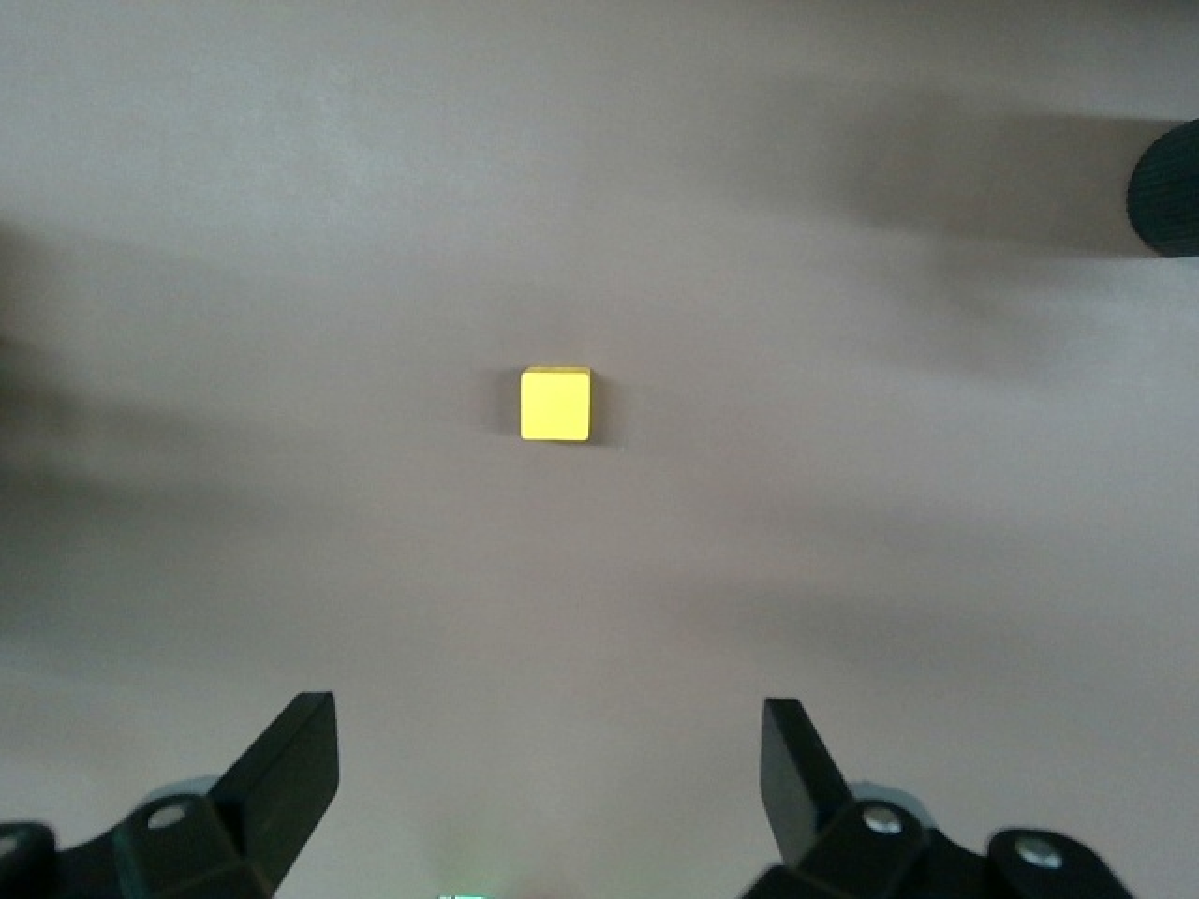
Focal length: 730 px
Query: the yellow block how wide
Result: Roughly 4.9 cm.
Query: camera to the yellow block distance pls
Result: Roughly 52.8 cm.
